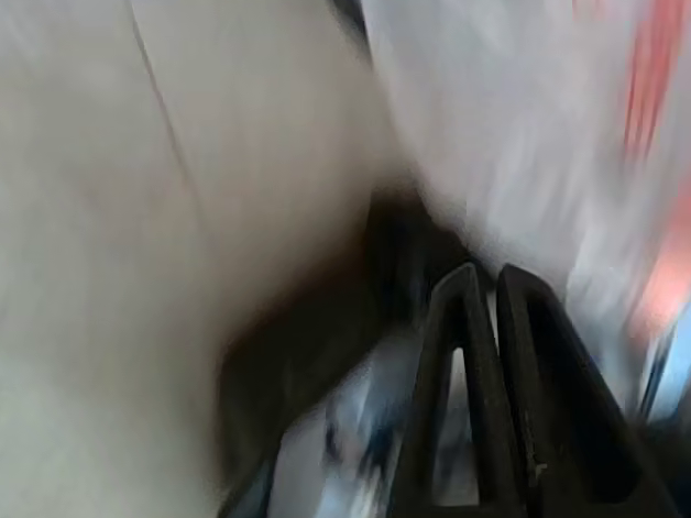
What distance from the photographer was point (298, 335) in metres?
0.763

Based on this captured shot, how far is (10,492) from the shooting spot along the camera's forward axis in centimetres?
89.0

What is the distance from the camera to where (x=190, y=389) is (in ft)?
2.989

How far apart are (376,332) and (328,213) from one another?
236mm

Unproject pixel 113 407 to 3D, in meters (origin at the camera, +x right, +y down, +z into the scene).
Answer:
(-0.274, 0.179, 0.879)

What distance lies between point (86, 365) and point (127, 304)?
3.65 inches

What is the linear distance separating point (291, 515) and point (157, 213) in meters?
0.332

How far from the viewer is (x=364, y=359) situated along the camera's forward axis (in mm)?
631

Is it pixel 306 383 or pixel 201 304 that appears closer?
pixel 306 383

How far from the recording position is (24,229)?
0.721 meters

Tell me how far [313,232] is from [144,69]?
257 mm

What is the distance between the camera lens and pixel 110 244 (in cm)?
76.1

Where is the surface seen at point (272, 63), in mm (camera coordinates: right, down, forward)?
(-68, -186, 715)

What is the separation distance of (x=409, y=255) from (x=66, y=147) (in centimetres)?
32.6

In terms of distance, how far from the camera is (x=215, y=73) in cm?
70.1

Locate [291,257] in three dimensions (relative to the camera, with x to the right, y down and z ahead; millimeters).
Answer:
(-62, 0, 852)

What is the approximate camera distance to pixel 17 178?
69.3 cm

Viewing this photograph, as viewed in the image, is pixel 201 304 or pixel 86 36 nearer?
pixel 86 36

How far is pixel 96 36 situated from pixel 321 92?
8.35 inches

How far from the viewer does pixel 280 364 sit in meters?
0.747
